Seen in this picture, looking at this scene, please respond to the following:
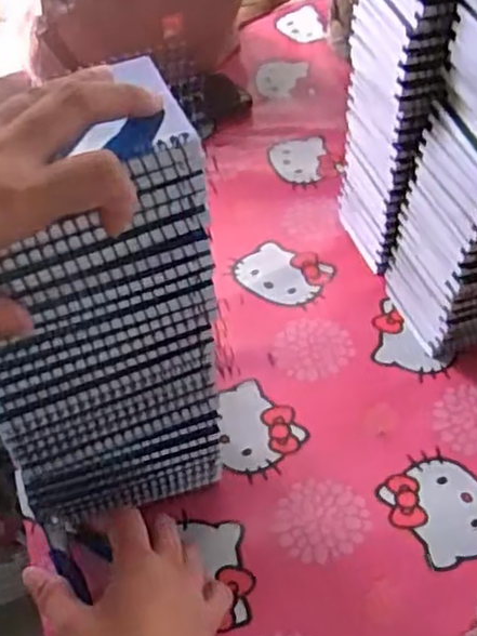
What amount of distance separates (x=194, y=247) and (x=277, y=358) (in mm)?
247

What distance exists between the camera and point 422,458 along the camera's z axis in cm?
54.9

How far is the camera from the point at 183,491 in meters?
0.524

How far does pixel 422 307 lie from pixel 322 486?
0.563 ft

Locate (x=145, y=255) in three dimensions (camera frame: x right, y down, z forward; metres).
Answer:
(-0.047, -0.030, 0.369)

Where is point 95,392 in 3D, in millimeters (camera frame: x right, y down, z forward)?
(-82, 43, 417)

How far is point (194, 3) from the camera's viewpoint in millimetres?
822

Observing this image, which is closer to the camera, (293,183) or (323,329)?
(323,329)

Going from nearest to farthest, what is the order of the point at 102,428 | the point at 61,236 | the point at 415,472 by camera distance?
the point at 61,236
the point at 102,428
the point at 415,472

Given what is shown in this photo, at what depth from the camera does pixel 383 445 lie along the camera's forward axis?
0.559 metres

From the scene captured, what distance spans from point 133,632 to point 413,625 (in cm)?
19.5

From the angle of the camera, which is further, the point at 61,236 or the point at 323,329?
the point at 323,329

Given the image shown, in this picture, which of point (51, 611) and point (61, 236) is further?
point (51, 611)

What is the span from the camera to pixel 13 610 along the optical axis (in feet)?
3.842

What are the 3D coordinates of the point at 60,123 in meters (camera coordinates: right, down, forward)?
(-0.073, -0.078, 0.306)

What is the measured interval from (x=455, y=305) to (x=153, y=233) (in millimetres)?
290

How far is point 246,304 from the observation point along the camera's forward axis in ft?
2.114

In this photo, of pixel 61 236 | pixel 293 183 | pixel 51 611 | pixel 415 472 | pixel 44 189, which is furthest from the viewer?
pixel 293 183

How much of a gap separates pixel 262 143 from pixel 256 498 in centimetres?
41.8

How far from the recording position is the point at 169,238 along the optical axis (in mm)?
371

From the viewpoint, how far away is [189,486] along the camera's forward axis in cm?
52.0

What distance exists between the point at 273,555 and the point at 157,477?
0.095 m

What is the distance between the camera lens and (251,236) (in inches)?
27.92
